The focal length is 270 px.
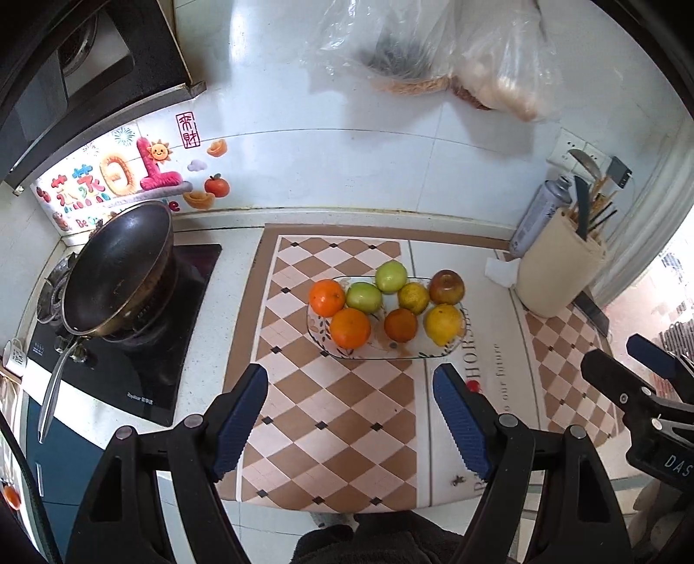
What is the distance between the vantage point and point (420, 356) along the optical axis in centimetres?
40.0

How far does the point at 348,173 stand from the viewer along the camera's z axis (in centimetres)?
48.7

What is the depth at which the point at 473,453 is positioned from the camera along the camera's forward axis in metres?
0.068

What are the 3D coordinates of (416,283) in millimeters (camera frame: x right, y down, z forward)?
(115, -19, 442)

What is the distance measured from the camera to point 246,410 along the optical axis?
0.087 m

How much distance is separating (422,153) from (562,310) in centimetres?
49.0

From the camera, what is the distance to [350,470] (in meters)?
0.325

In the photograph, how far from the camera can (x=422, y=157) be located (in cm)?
44.7

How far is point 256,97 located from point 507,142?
472 mm

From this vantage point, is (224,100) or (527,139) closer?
(224,100)

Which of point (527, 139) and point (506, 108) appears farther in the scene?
point (527, 139)

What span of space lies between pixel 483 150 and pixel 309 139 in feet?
1.102

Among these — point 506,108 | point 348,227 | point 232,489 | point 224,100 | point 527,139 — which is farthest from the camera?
point 348,227

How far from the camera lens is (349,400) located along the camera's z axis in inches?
15.17

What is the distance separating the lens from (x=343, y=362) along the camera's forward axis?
0.419 meters

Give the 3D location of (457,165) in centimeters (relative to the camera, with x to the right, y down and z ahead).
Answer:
(21.7, -25.7, 45.4)

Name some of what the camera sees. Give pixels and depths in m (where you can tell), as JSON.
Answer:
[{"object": "beige utensil holder", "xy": [560, 265], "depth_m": 0.380}, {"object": "spray can", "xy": [540, 213], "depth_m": 0.448}, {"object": "clear patterned plate", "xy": [451, 345]}, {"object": "black wok", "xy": [117, 278]}, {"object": "lemon", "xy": [443, 323], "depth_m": 0.397}, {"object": "dark red apple", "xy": [447, 286], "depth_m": 0.417}]

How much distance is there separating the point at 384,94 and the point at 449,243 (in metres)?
0.362
